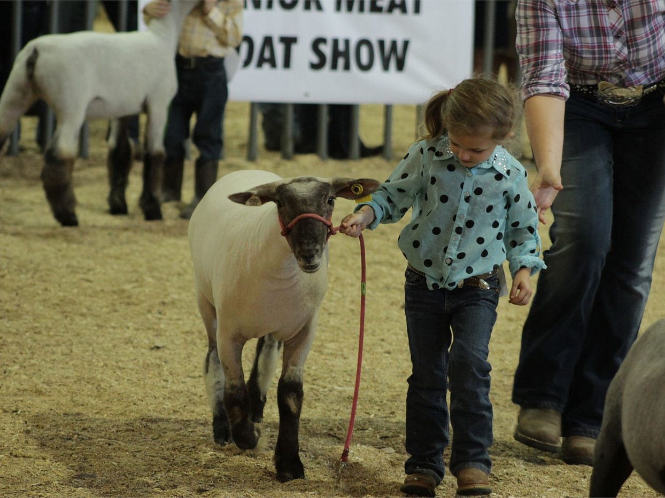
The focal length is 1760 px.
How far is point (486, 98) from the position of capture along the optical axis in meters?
5.99

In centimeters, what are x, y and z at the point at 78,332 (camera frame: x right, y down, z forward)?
(-143, 47, 993)

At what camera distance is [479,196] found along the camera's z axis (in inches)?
245

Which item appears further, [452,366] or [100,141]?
[100,141]

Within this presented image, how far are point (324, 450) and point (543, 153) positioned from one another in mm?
1666

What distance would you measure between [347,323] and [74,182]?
6455 millimetres

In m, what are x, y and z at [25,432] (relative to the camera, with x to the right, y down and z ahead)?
(-1.28, 0.76, 7.32)

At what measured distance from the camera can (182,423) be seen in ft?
25.3

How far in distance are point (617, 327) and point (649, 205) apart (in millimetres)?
551

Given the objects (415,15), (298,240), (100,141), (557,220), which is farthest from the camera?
(100,141)

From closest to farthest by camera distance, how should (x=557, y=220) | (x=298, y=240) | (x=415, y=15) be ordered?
(x=298, y=240) < (x=557, y=220) < (x=415, y=15)

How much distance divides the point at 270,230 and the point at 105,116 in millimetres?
7374

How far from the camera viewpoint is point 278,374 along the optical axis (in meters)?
9.10

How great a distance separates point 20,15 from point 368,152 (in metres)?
4.25

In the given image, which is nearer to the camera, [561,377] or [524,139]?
[561,377]

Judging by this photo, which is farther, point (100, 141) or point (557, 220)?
point (100, 141)

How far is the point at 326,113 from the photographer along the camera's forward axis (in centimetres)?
1832

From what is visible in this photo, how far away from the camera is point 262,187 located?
6.16 meters

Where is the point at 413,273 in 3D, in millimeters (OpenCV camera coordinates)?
(296, 90, 6436)

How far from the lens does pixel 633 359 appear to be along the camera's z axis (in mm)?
4892

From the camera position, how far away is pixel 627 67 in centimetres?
687

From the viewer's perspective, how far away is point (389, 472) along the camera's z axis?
6796 millimetres

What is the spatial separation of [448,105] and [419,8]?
36.3 feet
